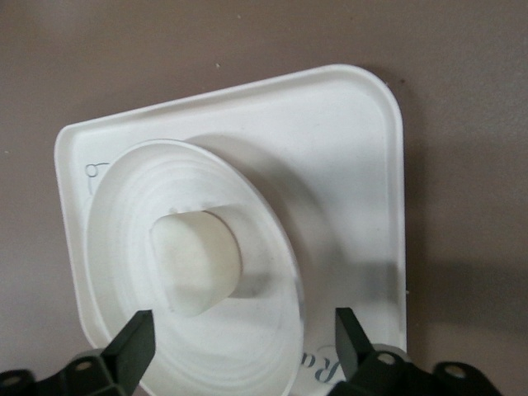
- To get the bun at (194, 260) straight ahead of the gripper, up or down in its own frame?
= up
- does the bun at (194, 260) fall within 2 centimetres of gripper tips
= Nope
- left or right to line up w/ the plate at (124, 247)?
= left
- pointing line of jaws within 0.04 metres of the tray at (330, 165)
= Nope
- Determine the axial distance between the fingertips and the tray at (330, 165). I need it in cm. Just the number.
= 2.0
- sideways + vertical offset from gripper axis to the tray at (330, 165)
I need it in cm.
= 4.6 right; 7.6 up
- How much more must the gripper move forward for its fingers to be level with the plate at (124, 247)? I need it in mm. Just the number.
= 113
